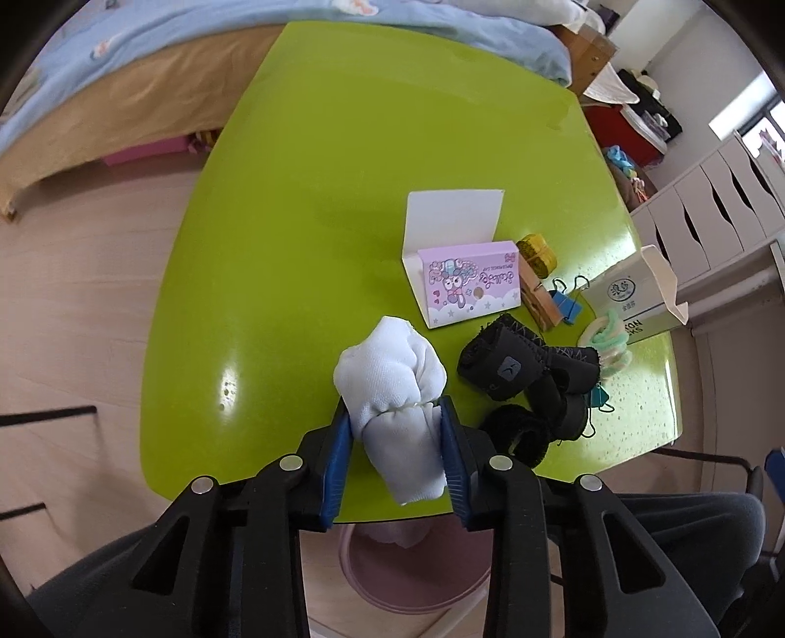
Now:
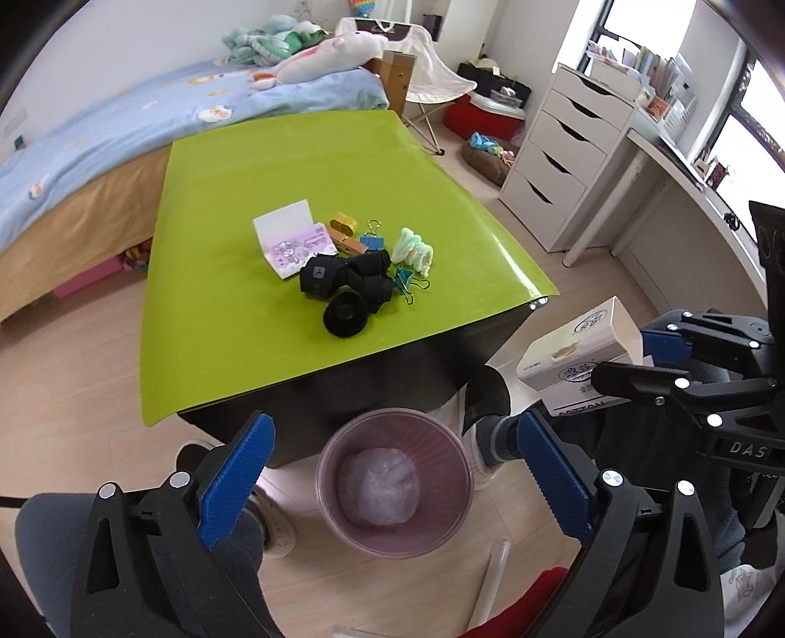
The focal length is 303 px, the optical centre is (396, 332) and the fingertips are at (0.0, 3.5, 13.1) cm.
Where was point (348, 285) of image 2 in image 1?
[533, 389]
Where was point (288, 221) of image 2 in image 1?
[464, 218]
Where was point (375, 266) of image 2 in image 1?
[586, 382]
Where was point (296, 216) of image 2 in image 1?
[476, 215]
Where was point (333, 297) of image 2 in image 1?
[503, 404]
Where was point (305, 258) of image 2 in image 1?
[476, 305]
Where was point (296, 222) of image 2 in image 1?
[475, 225]
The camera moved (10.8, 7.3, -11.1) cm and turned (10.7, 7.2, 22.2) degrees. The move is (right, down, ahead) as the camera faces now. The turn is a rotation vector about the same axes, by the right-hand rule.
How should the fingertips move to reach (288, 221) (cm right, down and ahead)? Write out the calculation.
In image 1: (464, 218)
Lens distortion: too large to triangulate
Depth ≈ 28.1 cm
Right of the camera ≈ -11.1 cm
Down from the camera ≈ -11.4 cm
From the fingertips = (right, down, depth) - fingertips = (-11.1, -11.4, 28.1) - (0.0, 3.5, 13.1) = (-11.1, -14.9, 15.0) cm
Is that point where the fingertips would close? no
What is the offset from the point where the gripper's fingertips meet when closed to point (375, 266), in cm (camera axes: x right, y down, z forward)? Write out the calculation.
In image 1: (586, 382)
Lens distortion: too large to triangulate
Depth ≈ 25.3 cm
Right of the camera = (x - centre x) × depth / focal length = (375 - 396) × 25.3 / 303 = -1.8 cm
Down from the camera = (y - centre y) × depth / focal length = (266 - 332) × 25.3 / 303 = -5.5 cm
From the fingertips = (right, down, depth) - fingertips = (-1.8, -5.5, 25.3) - (0.0, 3.5, 13.1) = (-1.8, -9.0, 12.2) cm
Is that point where the fingertips would close? no
